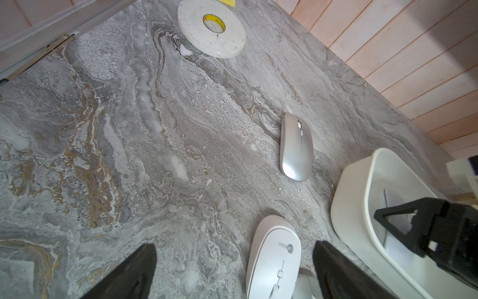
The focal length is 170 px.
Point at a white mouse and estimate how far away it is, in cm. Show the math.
Position in the image: (274, 258)
Opposite edges: (249, 255), (299, 264)
Span in pixels = √((299 − 249)² + (264 − 255)²) = 51 px
Physical span ≈ 5.8 cm
Depth = focal length × physical span ÷ span in pixels = 170 × 5.8 ÷ 51 = 19.3 cm
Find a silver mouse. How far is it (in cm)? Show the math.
Position in the image: (296, 160)
Opposite edges: (295, 180), (297, 116)
Span in pixels = √((297 − 295)² + (180 − 116)²) = 64 px
Physical span ≈ 10.1 cm
Depth = focal length × physical span ÷ span in pixels = 170 × 10.1 ÷ 64 = 26.8 cm
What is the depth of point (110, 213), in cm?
16.6
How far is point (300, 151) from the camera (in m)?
0.254
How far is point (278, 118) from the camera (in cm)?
29.2
